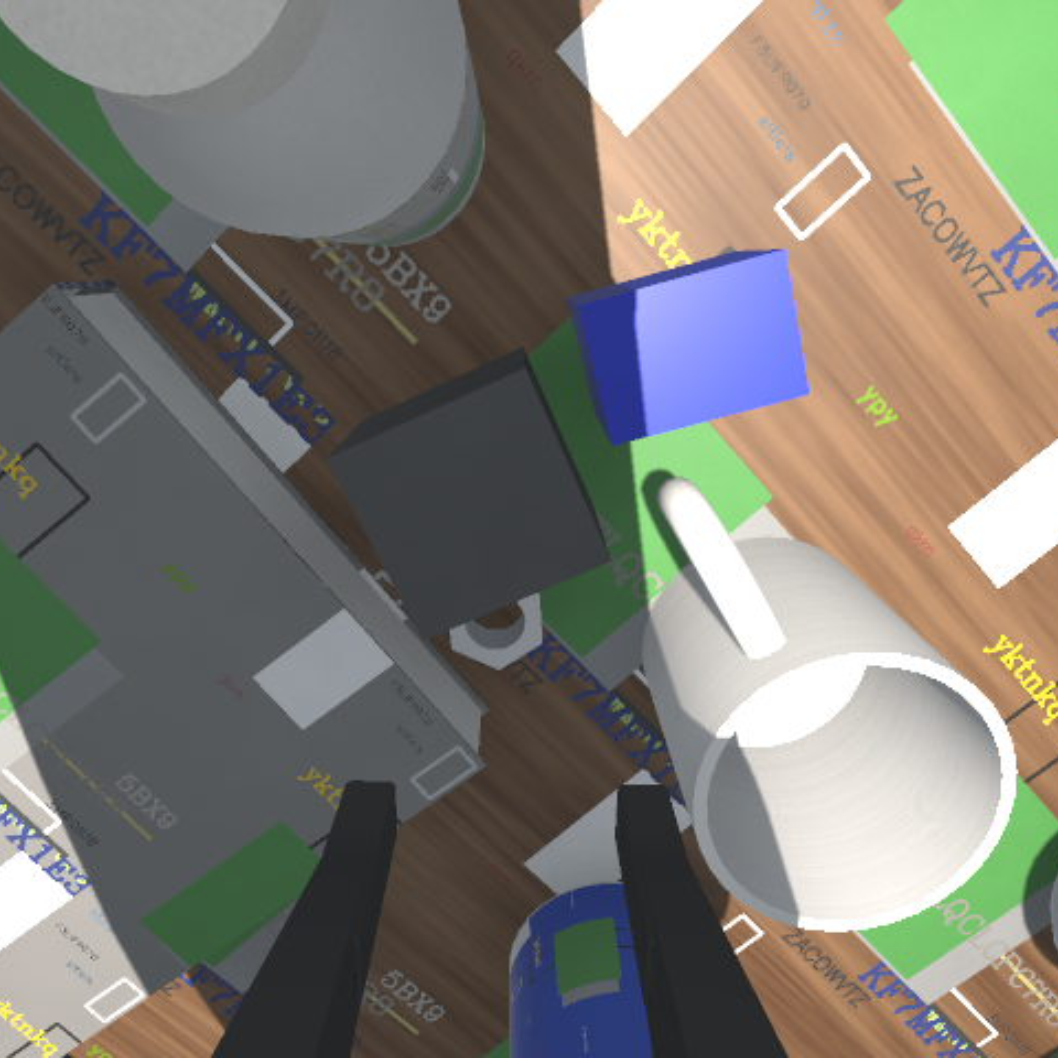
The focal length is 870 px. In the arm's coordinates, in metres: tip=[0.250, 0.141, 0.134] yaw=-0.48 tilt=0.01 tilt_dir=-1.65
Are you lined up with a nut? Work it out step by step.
Nut: pixel (501, 640)
Going straight down, the gripper lands at: (509, 595)
Offset right in the picture ≈ -0.002 m
Offset up in the picture ≈ -0.016 m
Picture right, in the arm's axes = (cos(yaw), sin(yaw)) = (cos(-0.48), sin(-0.48)) = (0.887, -0.462)
Picture up, in the arm's axes = (-sin(yaw), cos(yaw)) = (0.462, 0.887)
Move = offset right · picture right + offset up · picture up = -0.002 · (0.887, -0.462) + (-0.016) · (0.462, 0.887) = (-0.009, -0.013) m
Goal = tip + move = (0.250, 0.141) + (-0.009, -0.013) = (0.241, 0.128) m
Length of the move = √((-0.009)² + (-0.013)²) = 0.016 m
Lined up (within 0.02 m)? 0.016 < 0.02, so yes
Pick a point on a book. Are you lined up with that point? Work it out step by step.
Book: pixel (87, 695)
Going straight down, the gripper lands at: (509, 595)
Offset right in the picture ≈ -0.110 m
Offset up in the picture ≈ -0.022 m
Picture right, in the arm's axes = (cos(yaw), sin(yaw)) = (cos(-0.48), sin(-0.48)) = (0.887, -0.462)
Picture up, in the arm's axes = (-sin(yaw), cos(yaw)) = (0.462, 0.887)
Move = offset right · picture right + offset up · picture up = -0.110 · (0.887, -0.462) + (-0.022) · (0.462, 0.887) = (-0.108, 0.031) m
Goal = tip + move = (0.250, 0.141) + (-0.108, 0.031) = (0.142, 0.172) m
Length of the move = √((-0.108)² + 0.031²) = 0.112 m
Lined up (within 0.02 m)? 0.112 ≥ 0.02, so no
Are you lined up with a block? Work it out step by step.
Block: pixel (470, 497)
Going straight down, the gripper lands at: (509, 595)
Offset right in the picture ≈ -0.009 m
Offset up in the picture ≈ 0.038 m
Picture right, in the arm's axes = (cos(yaw), sin(yaw)) = (cos(-0.48), sin(-0.48)) = (0.887, -0.462)
Picture up, in the arm's axes = (-sin(yaw), cos(yaw)) = (0.462, 0.887)
Move = offset right · picture right + offset up · picture up = -0.009 · (0.887, -0.462) + 0.038 · (0.462, 0.887) = (0.010, 0.038) m
Goal = tip + move = (0.250, 0.141) + (0.010, 0.038) = (0.260, 0.179) m
Length of the move = √(0.010² + 0.038²) = 0.039 m
Lined up (within 0.02 m)? 0.039 ≥ 0.02, so no
